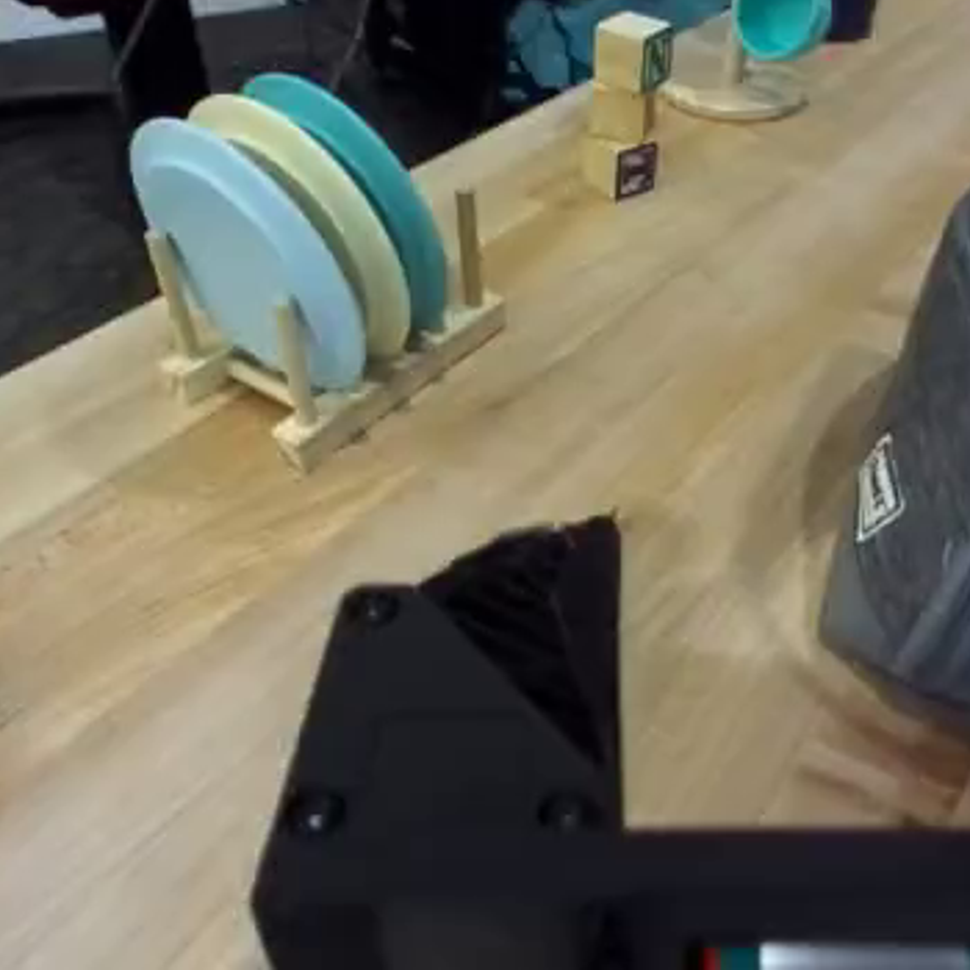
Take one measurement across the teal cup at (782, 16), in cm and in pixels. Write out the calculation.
Real size ≈ 6.3 cm
Edge pixels: (733, 16), (830, 16)
Size in pixels = 830 − 733 = 97 px
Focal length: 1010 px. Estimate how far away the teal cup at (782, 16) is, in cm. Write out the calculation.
Depth = focal length × real size ÷ size in pixels = 1010 × 6.3 ÷ 97 = 65.6 cm
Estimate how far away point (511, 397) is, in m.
0.435
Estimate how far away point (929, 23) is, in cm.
81.5
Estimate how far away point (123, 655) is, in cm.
32.7
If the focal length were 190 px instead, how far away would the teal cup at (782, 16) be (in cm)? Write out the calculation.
Depth = focal length × real size ÷ size in pixels = 190 × 6.3 ÷ 97 = 12.3 cm
